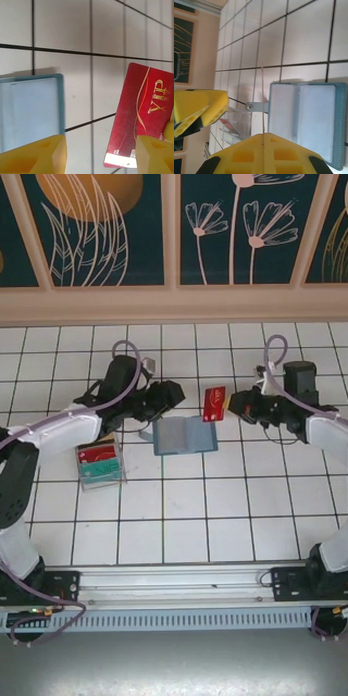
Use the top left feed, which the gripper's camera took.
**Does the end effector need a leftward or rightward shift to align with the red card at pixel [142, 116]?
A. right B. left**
A.

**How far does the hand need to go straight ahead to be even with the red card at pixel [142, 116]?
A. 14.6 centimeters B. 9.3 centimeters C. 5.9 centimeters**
C.

